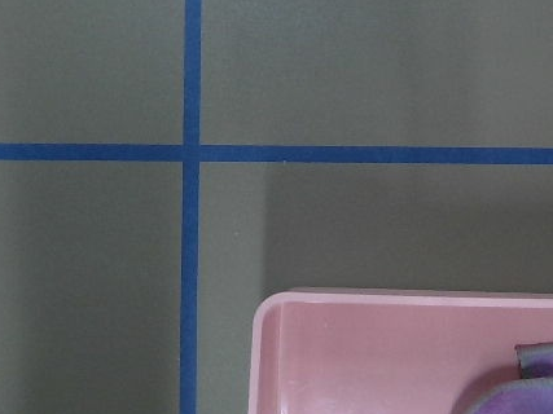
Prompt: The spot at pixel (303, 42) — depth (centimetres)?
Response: approx. 36.1cm

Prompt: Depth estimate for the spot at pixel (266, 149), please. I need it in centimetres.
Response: approx. 36.1cm

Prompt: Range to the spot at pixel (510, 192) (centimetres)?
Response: approx. 35.6cm

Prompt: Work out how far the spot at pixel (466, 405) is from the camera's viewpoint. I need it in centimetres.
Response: approx. 35.0cm

